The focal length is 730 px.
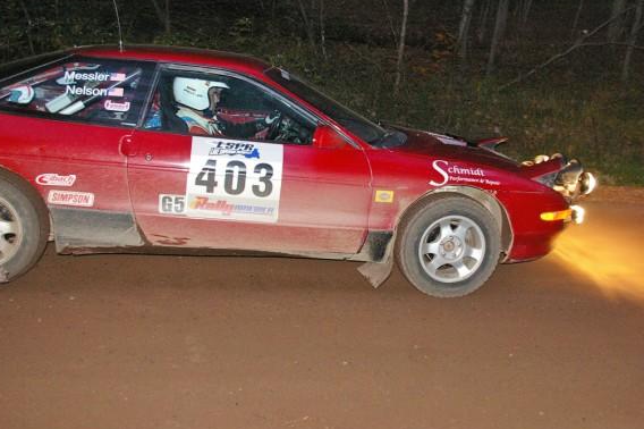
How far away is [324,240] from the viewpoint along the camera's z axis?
522 centimetres

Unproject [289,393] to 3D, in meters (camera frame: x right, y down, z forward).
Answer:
(-0.17, 0.96, 4.02)

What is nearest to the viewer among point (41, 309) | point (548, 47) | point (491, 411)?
point (491, 411)

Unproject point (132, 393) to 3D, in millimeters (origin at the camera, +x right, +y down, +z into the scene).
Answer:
(-987, 930, 3939)

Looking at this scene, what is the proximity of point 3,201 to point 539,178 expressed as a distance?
379cm

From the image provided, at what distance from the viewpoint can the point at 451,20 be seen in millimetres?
20504

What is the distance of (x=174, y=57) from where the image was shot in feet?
17.2

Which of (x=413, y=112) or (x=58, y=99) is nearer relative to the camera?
(x=58, y=99)

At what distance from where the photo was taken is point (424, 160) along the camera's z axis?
5.26m

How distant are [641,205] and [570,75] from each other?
6.77 meters

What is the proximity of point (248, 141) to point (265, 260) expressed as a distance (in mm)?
1208

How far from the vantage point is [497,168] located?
541cm

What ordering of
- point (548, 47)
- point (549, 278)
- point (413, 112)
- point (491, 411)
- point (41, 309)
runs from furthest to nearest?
point (548, 47) > point (413, 112) > point (549, 278) > point (41, 309) > point (491, 411)

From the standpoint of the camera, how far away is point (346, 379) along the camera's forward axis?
4.19 meters

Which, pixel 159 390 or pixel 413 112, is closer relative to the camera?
pixel 159 390

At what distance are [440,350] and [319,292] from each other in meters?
1.10

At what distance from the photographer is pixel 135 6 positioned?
12081 millimetres

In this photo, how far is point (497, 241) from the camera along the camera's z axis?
5.33 meters

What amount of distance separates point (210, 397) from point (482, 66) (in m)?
10.5

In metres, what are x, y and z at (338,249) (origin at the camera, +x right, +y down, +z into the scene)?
(0.12, 0.25, 5.27)

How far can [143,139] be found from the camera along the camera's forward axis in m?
4.99

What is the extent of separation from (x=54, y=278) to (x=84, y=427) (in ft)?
6.25

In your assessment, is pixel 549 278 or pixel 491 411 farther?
pixel 549 278
